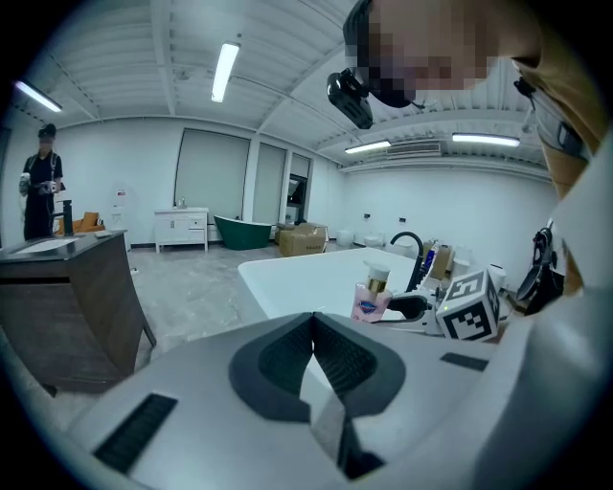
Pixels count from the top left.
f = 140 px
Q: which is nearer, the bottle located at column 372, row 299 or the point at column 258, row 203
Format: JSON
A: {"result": "bottle located at column 372, row 299"}
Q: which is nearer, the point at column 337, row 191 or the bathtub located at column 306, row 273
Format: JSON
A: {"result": "bathtub located at column 306, row 273"}
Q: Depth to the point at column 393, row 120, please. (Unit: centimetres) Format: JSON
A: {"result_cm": 197.2}
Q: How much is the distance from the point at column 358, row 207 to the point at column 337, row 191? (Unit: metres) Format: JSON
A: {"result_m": 0.924}
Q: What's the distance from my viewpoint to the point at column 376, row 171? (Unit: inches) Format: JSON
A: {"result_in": 154.9}
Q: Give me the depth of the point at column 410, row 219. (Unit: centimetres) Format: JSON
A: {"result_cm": 334.0}
